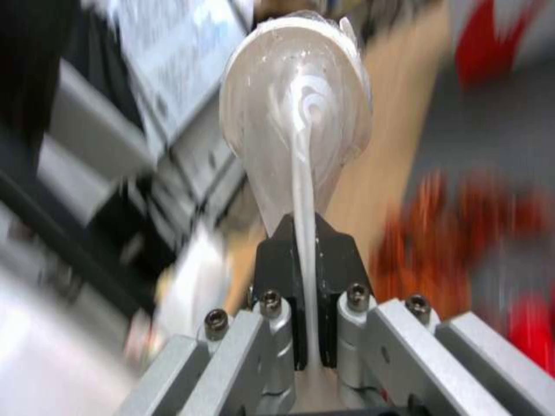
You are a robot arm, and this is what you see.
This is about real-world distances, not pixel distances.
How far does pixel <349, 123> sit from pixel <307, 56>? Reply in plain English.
Best guess: 0.034 metres.

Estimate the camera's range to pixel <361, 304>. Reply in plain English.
About 0.089 metres from the camera.

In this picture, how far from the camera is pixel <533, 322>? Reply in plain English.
Around 0.148 metres.

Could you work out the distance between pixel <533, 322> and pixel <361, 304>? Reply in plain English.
Around 0.127 metres.

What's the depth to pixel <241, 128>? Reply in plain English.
Approximately 0.150 metres.

